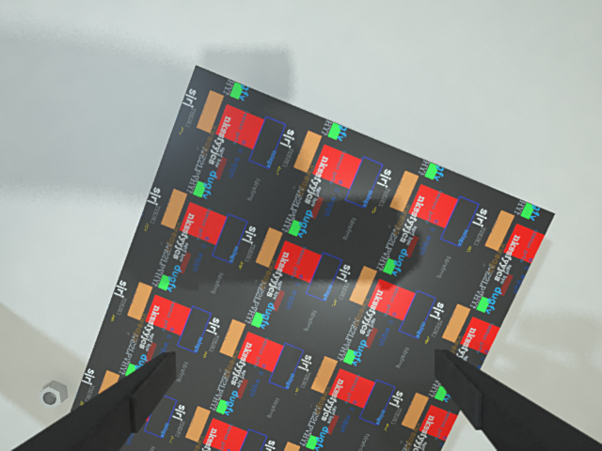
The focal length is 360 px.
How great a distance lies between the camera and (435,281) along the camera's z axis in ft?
0.75

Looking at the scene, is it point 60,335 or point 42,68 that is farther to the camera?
point 60,335

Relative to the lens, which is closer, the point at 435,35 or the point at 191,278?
the point at 191,278

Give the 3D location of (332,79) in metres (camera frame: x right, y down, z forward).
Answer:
(0.027, -0.123, 0.306)

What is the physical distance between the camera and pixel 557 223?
0.31 meters

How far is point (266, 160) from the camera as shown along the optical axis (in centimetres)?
22.3

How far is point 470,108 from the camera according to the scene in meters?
0.31

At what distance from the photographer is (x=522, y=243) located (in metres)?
0.23

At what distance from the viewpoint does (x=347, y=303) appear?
0.23m

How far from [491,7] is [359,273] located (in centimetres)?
25.1

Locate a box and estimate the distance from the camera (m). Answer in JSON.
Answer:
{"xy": [306, 282], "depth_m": 0.230}

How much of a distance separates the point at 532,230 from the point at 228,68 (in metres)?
0.26

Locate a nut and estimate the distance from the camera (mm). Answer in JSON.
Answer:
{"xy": [48, 396], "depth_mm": 334}

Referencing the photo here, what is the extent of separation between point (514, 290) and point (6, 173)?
413 mm

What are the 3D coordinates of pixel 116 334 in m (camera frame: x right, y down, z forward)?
(-0.120, 0.071, 0.236)

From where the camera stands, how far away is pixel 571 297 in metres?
0.32

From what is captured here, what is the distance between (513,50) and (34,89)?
1.331ft

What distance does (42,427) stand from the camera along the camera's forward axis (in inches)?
13.46

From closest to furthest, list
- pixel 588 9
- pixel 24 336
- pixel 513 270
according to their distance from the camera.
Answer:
pixel 513 270
pixel 588 9
pixel 24 336
